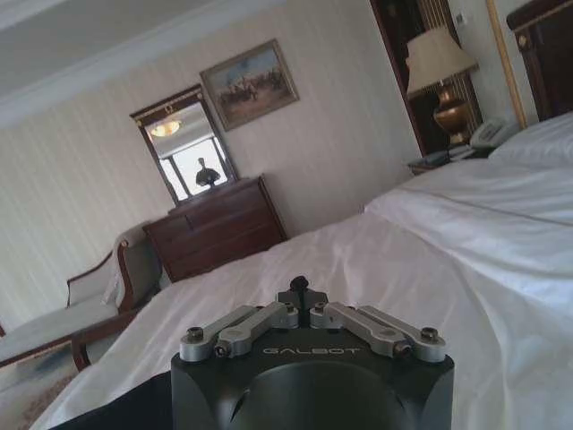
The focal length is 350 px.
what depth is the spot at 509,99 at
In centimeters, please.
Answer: 198.5 cm from the camera.
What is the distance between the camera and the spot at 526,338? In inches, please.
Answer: 21.1 in from the camera.
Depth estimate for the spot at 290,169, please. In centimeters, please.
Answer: It's roughly 355.9 cm from the lens.
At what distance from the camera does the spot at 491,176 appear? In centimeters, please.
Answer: Roughly 115.2 cm from the viewpoint.
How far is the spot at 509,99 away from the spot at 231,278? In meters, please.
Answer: Around 1.854 m.
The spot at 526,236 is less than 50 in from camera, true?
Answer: Yes.
